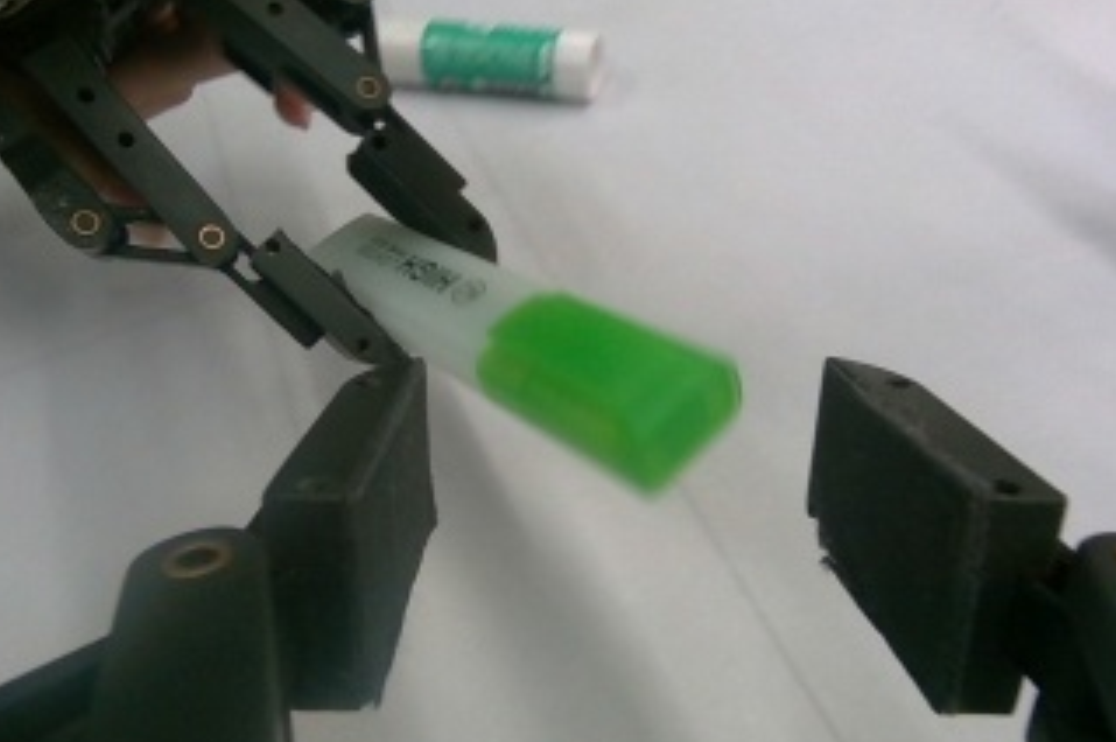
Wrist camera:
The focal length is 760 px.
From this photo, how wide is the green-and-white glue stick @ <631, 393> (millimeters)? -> approximately 24 mm
